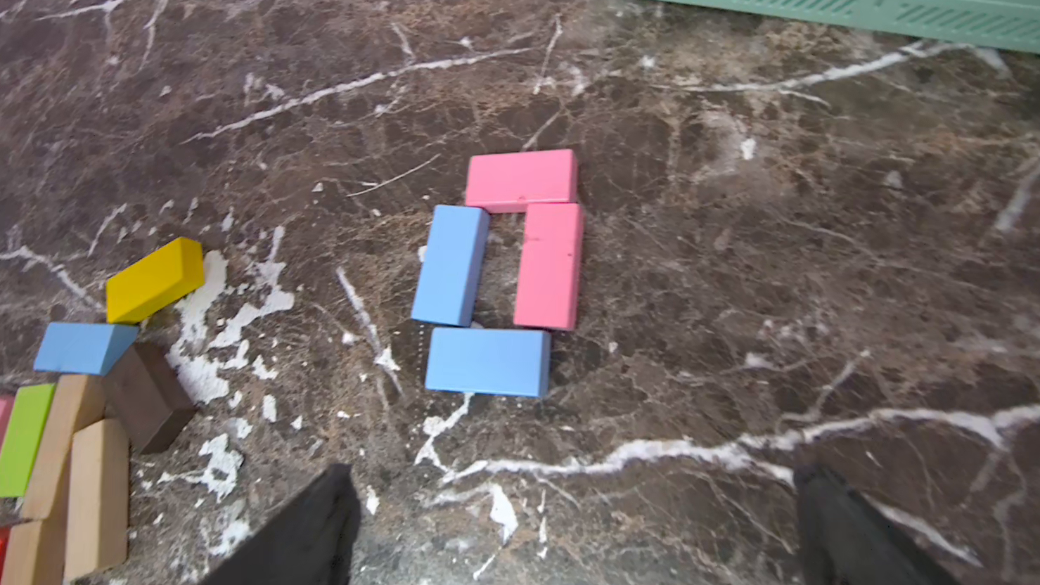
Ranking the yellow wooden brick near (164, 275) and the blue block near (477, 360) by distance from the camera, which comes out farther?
It's the yellow wooden brick.

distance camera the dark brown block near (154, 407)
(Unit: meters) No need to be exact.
The dark brown block near (154, 407) sits about 0.28 meters away.

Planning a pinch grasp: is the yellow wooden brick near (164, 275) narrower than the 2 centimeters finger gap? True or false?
false

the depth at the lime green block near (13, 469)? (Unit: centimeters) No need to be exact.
The depth is 29 centimeters.

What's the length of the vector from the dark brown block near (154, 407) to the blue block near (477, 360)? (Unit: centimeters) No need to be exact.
That's roughly 20 centimeters.

